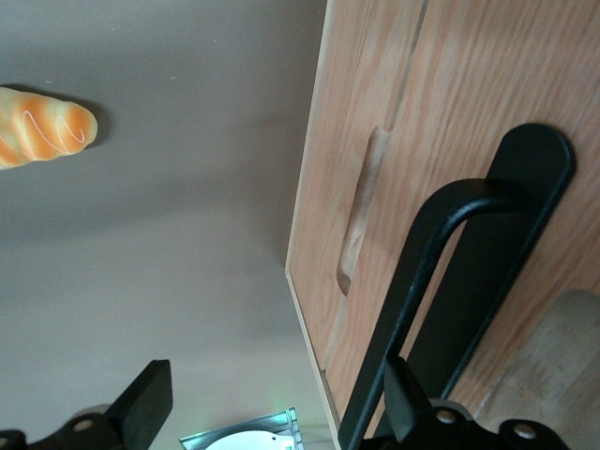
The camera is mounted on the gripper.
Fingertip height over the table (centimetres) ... 25
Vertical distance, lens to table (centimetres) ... 36
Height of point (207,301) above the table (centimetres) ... 0
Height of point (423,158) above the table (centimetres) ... 20
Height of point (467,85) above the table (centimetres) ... 21
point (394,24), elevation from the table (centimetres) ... 13
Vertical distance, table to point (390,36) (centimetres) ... 13
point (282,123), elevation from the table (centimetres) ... 0
